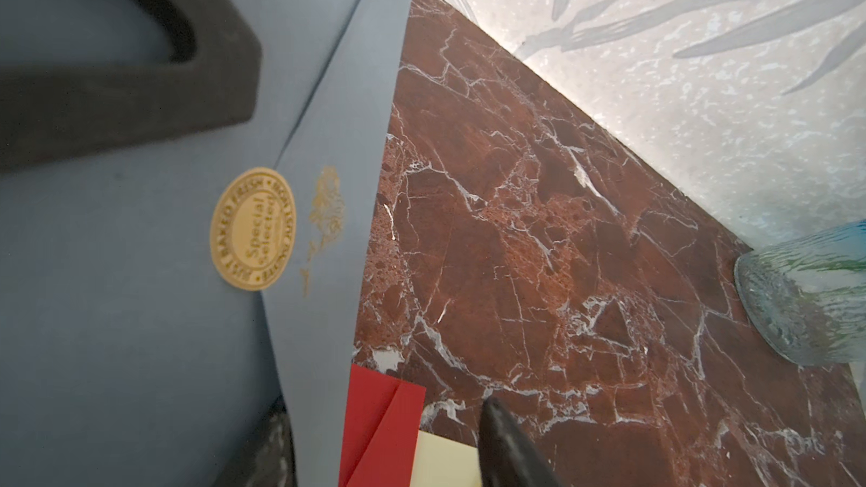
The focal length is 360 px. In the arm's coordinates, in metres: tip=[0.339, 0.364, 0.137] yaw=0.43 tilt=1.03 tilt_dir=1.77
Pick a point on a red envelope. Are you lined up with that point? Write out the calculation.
Red envelope: at (384, 401)
Going straight down, the gripper lands at: (303, 420)
Error right in the image ≈ 0.046 m
Error up in the image ≈ 0.010 m
Image right, in the arm's axes = (cos(yaw), sin(yaw)) = (cos(0.43), sin(0.43)) = (0.909, 0.417)
Image up, in the arm's axes = (-sin(yaw), cos(yaw)) = (-0.417, 0.909)
Move = error right × image right + error up × image up = 0.046 × (0.909, 0.417) + 0.010 × (-0.417, 0.909) = (0.038, 0.028) m
New position = tip + move = (0.339, 0.364) + (0.038, 0.028) = (0.377, 0.392) m
Distance to move = √(0.038² + 0.028²) = 0.047 m
Lined up (within 0.02 m)? 0.047 ≥ 0.02, so no
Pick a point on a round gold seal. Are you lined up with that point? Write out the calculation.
Round gold seal: at (255, 214)
Going straight down, the gripper lands at: (303, 420)
Error right in the image ≈ -0.042 m
Error up in the image ≈ 0.033 m
Image right, in the arm's axes = (cos(yaw), sin(yaw)) = (cos(0.43), sin(0.43)) = (0.909, 0.417)
Image up, in the arm's axes = (-sin(yaw), cos(yaw)) = (-0.417, 0.909)
Move = error right × image right + error up × image up = -0.042 × (0.909, 0.417) + 0.033 × (-0.417, 0.909) = (-0.052, 0.012) m
New position = tip + move = (0.339, 0.364) + (-0.052, 0.012) = (0.287, 0.376) m
Distance to move = √((-0.052)² + 0.012²) = 0.053 m
Lined up (within 0.02 m)? 0.053 ≥ 0.02, so no
